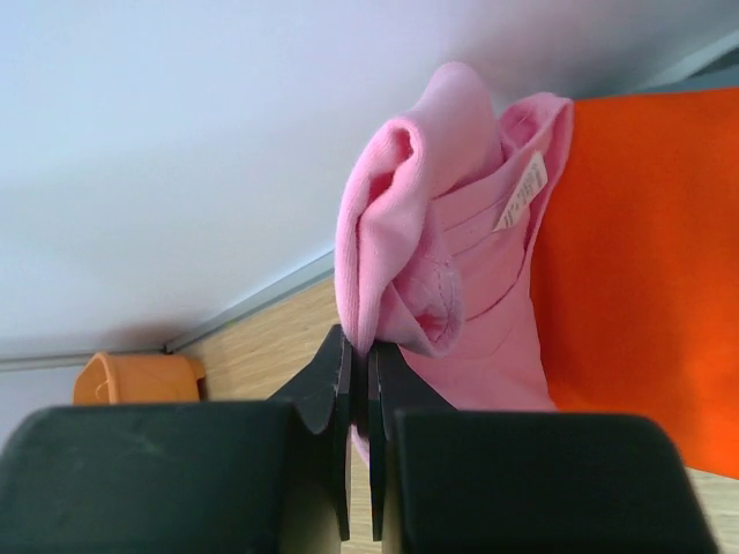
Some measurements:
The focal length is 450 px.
Operator: State how much farther from the camera the surface at (260,197) is than the surface at (358,75).
Robot: 13.6 centimetres
Operator: State how much farther from the camera the surface at (21,358) is than the surface at (310,54).
Robot: 60.3 centimetres
Operator: Please report the distance between the lens and the surface at (676,143).
Robot: 24.7 centimetres
Operator: Is the camera more than 15 centimetres away from the surface at (306,64)? Answer yes or no.
Robot: Yes
Operator: Estimate how far from the lens the surface at (204,105) is.
Robot: 27.6 centimetres
Operator: Calculate the distance from the surface at (204,105) to the surface at (21,358).
Robot: 85.1 centimetres
